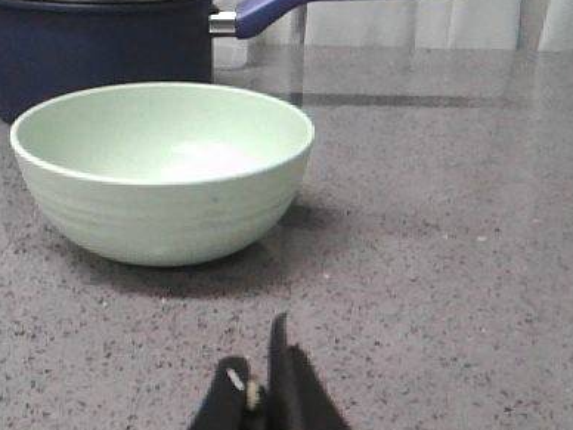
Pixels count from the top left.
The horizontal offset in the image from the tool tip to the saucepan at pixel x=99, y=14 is 0.09 m to the left.
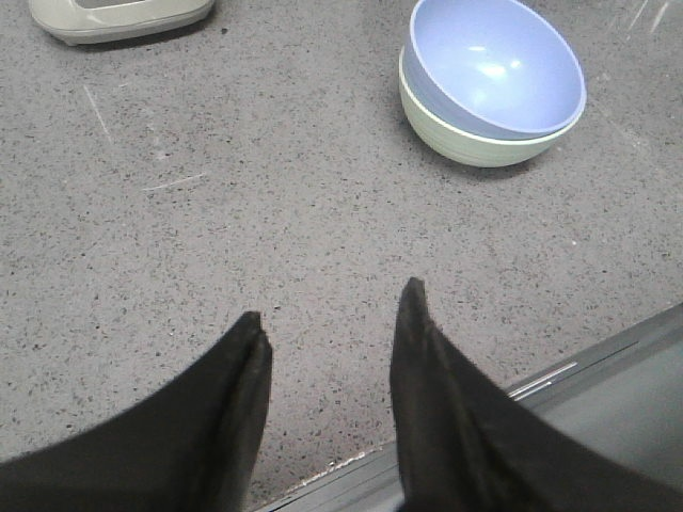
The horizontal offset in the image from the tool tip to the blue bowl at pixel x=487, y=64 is 0.12 m to the right.
